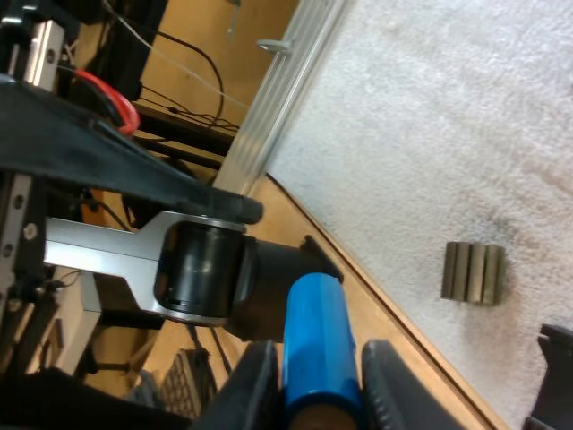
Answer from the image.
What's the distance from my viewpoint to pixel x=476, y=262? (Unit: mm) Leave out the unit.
374
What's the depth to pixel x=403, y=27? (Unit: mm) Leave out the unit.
525
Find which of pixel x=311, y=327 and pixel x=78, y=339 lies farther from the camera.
pixel x=78, y=339
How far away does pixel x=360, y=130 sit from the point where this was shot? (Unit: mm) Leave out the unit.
545
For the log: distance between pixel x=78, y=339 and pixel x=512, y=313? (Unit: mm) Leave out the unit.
1040
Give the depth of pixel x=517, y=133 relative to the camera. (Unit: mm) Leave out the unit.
404
